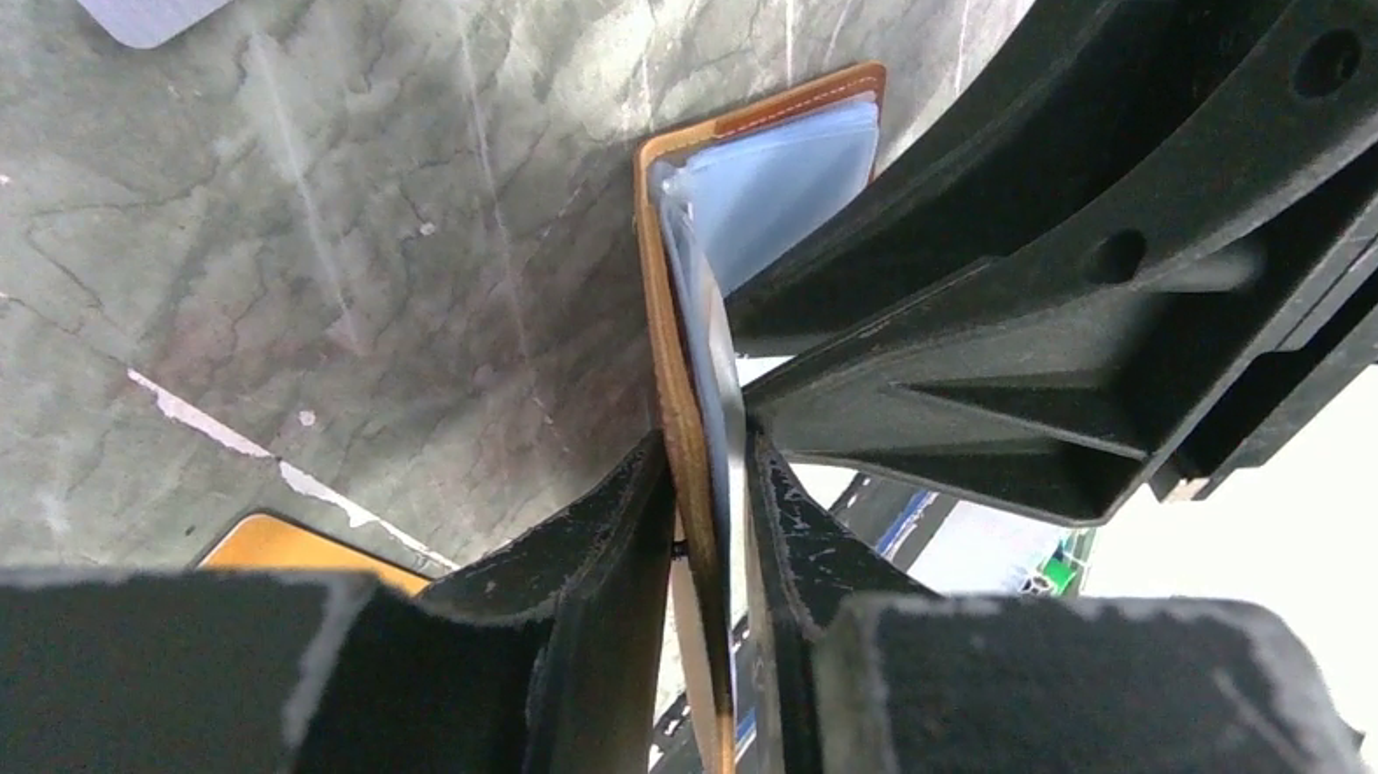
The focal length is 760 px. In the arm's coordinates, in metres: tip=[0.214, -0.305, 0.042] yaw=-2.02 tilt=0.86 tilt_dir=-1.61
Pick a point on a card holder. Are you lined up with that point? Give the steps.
Card holder: pixel (750, 177)
Where the gripper would land, going straight down: (601, 377)
Gap right in the image ≈ 0.038 m
Gap up in the image ≈ 0.038 m
Image right, in the arm's axes = (cos(yaw), sin(yaw)) = (cos(-2.02), sin(-2.02)) = (-0.434, -0.901)
Image up, in the arm's axes = (-sin(yaw), cos(yaw)) = (0.901, -0.434)
Move = gap right × image right + gap up × image up = 0.038 × (-0.434, -0.901) + 0.038 × (0.901, -0.434) = (0.018, -0.051) m
Goal = tip + move = (0.214, -0.305) + (0.018, -0.051) = (0.232, -0.356) m
Length of the move = √(0.018² + (-0.051)²) = 0.054 m
Lined up (within 0.02 m)? 0.054 ≥ 0.02, so no
